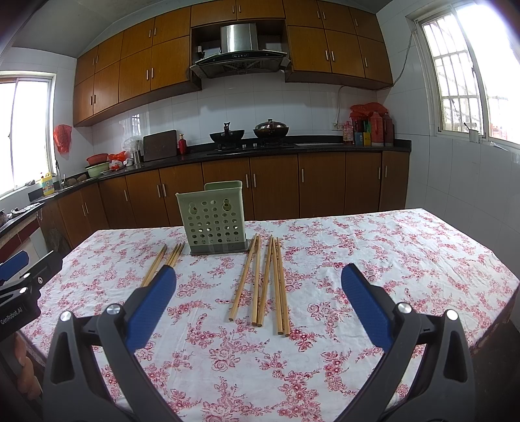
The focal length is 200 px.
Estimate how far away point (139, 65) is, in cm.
126.4
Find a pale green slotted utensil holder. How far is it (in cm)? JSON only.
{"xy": [212, 214], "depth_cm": 38.2}
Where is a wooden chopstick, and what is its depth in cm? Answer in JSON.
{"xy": [233, 311], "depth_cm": 25.7}
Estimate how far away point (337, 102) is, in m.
1.806
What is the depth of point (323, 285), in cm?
29.6
